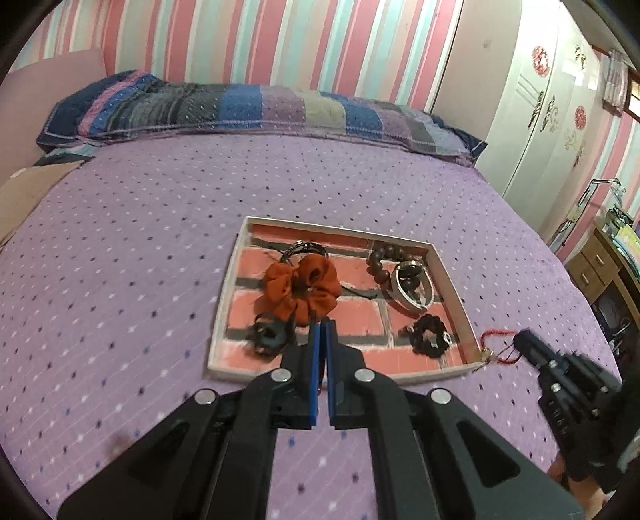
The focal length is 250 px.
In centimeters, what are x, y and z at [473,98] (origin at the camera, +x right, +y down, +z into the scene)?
(90.8, -97.7, 101.0)

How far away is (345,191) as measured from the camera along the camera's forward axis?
0.562 m

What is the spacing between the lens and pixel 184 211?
40.8cm

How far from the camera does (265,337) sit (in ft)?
0.785

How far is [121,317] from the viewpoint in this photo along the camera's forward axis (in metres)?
0.236

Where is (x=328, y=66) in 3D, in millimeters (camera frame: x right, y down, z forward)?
(48, -1187, 1148)

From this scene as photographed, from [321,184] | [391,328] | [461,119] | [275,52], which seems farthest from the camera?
[461,119]

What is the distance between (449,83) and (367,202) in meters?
1.461

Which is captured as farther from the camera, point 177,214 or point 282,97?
point 282,97

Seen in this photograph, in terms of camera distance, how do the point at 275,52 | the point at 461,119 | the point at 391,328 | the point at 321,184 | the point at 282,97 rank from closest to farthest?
the point at 391,328 < the point at 321,184 < the point at 282,97 < the point at 275,52 < the point at 461,119

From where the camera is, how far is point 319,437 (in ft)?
0.658

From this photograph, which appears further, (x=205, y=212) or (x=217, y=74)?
(x=217, y=74)

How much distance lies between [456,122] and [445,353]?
4.965 feet

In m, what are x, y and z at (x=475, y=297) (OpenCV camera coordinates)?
(0.290, 0.065, 0.394)

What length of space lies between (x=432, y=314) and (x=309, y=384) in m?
0.329

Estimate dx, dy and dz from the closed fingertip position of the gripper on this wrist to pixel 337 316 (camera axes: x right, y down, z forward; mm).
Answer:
(21, 35, 183)

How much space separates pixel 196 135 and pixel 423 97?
4.926 feet

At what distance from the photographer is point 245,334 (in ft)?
0.879

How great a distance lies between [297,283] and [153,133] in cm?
85.9

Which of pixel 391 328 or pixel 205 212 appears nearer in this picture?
pixel 391 328

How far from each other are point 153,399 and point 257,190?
429mm

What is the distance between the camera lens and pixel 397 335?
0.310 metres

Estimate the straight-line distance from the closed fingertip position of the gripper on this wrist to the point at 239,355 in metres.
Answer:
0.163

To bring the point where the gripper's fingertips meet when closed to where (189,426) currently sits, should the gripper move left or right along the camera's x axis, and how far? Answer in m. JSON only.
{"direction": "left", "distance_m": 0.035}

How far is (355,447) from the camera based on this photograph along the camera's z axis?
0.645ft

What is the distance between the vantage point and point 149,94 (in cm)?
73.4

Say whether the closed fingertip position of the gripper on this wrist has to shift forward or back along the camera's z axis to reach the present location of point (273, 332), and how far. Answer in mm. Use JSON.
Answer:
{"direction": "forward", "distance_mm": 113}
